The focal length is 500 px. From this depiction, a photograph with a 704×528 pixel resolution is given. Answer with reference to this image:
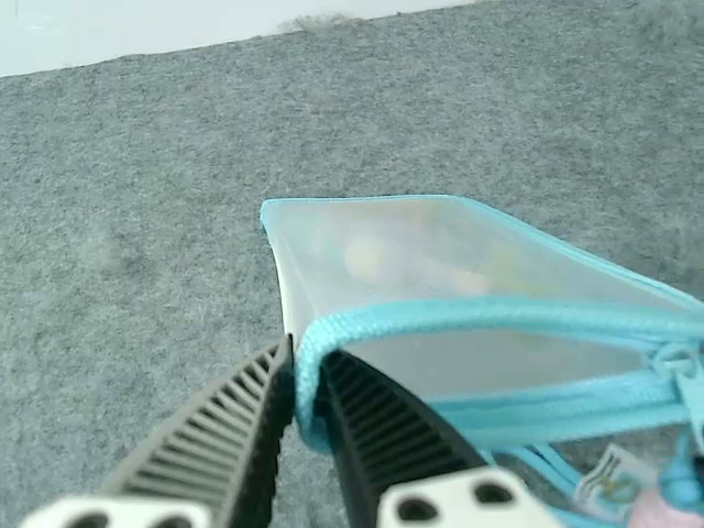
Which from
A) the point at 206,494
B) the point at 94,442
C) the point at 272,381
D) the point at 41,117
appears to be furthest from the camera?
the point at 41,117

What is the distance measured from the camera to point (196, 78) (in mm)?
349

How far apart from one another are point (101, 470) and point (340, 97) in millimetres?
266

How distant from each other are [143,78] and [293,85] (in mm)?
102

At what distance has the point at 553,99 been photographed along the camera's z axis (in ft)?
1.169

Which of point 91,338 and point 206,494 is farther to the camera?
point 91,338

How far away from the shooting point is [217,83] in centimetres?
34.8

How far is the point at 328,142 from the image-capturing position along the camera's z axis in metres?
0.328

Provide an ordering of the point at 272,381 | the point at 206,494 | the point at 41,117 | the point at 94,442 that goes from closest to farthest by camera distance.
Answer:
1. the point at 206,494
2. the point at 272,381
3. the point at 94,442
4. the point at 41,117

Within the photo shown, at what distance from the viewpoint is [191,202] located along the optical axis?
0.295 metres

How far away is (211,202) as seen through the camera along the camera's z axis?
11.62 inches

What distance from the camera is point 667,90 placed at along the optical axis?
350mm

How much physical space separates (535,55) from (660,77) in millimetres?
88

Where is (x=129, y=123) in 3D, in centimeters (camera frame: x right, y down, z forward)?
(-13.9, -9.0, 32.6)

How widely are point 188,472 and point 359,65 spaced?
13.39 inches

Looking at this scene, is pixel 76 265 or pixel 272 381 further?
pixel 76 265

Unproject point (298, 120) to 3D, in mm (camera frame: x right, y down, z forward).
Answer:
(-30, -96, 337)

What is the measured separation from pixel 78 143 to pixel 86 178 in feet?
0.104

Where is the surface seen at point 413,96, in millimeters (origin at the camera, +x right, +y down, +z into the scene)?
(49, -117, 354)

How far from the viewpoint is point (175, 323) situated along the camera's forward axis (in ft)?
0.839

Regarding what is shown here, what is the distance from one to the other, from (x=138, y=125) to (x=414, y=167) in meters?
0.180

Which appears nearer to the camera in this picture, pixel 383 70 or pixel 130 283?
pixel 130 283

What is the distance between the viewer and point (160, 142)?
1.044ft
